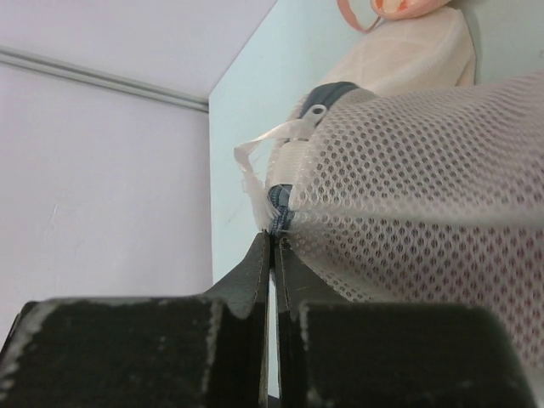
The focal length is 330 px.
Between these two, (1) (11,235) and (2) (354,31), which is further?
(1) (11,235)

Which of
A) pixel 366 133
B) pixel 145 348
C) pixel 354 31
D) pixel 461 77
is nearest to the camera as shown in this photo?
pixel 145 348

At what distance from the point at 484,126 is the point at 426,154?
0.104 feet

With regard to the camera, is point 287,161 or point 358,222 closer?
point 358,222

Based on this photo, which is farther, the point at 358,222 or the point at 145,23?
the point at 145,23

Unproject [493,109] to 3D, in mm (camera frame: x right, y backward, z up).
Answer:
(98, -147, 44)

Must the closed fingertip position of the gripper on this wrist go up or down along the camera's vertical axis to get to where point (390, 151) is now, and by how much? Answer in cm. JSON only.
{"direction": "up", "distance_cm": 4.0}

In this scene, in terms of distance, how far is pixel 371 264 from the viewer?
0.453 feet

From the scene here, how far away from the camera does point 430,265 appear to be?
13.3 cm

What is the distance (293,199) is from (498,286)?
87 millimetres

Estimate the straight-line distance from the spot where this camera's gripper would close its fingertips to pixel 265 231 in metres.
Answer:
0.006

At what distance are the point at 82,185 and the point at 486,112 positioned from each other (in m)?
0.780

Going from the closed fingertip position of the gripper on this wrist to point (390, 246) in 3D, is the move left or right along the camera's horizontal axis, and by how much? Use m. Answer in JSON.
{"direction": "right", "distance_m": 0.048}

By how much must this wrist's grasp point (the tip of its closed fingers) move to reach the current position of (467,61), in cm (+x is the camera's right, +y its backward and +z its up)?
(16.9, -13.9, 14.4)

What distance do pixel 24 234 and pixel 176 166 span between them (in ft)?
1.174

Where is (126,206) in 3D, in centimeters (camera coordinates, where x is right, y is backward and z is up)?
(-34.7, -76.8, 0.1)

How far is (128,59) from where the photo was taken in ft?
2.457

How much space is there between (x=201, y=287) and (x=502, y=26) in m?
0.744

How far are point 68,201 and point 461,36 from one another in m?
0.749

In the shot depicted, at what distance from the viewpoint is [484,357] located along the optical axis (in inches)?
1.22

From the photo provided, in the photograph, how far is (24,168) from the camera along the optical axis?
677 mm

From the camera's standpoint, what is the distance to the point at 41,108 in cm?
72.2

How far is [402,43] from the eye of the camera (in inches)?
11.52

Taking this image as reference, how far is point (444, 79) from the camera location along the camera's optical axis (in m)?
0.280

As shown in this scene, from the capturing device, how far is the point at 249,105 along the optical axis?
0.691 metres

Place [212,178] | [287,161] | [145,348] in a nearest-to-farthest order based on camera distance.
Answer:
[145,348], [287,161], [212,178]

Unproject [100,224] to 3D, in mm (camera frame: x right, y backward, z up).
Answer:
(-386, -727, -41)
